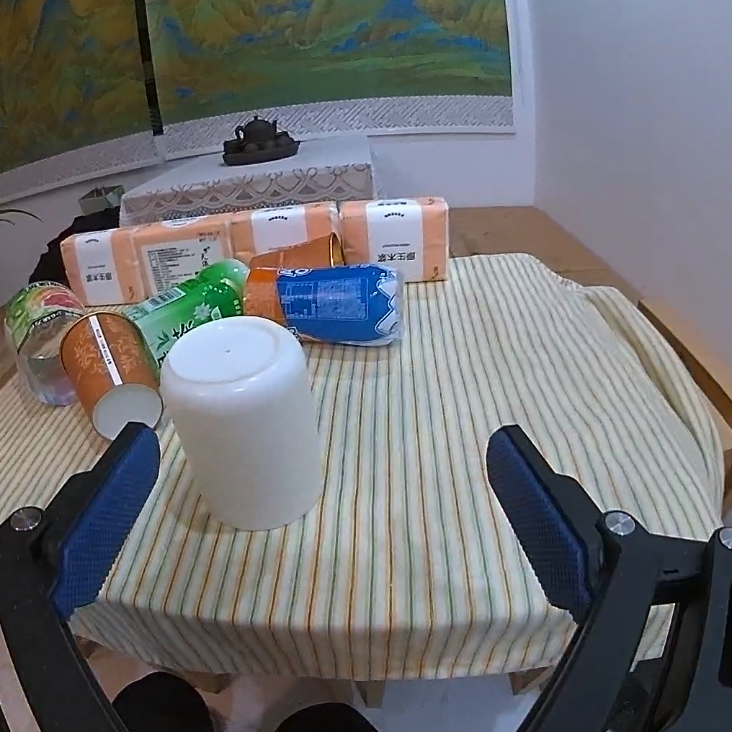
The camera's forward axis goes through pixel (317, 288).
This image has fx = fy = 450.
How is the blue-orange pack positioned relative to the camera? Give its x, y, z in meters, where the axes are x right, y down, z forward.
(0.010, -0.002, 0.342)

position of the green bottle wrt camera, x right, y down, z forward, units meters?
(-0.103, 0.004, 0.358)

